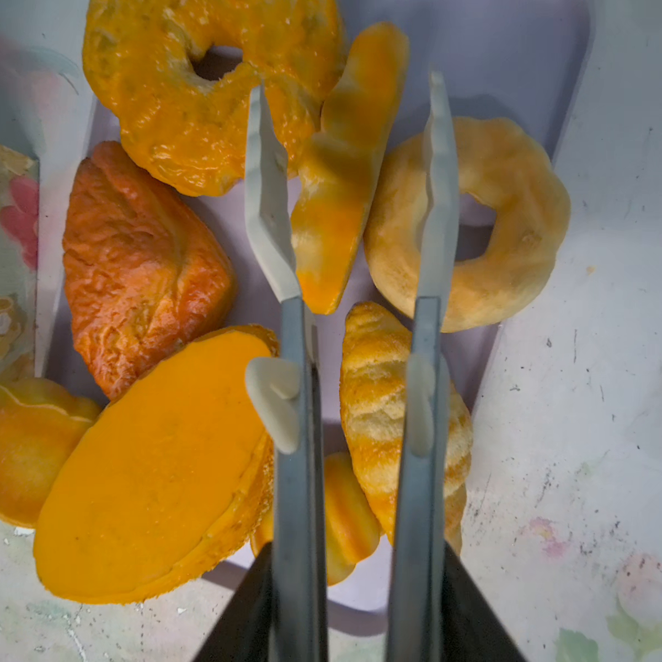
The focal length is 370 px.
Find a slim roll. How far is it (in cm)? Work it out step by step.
Location: (345, 171)
Opposite edges: (300, 153), (379, 175)
Apparent size = sqrt((379 - 300)^2 + (175 - 153)^2) = 82 px
Actual size ≈ 3.8 cm
Distance = focal length * actual size / apparent size = 370 * 3.8 / 82 = 17.1 cm
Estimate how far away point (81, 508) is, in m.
0.197
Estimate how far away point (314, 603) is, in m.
0.074
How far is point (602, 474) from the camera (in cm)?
22.9
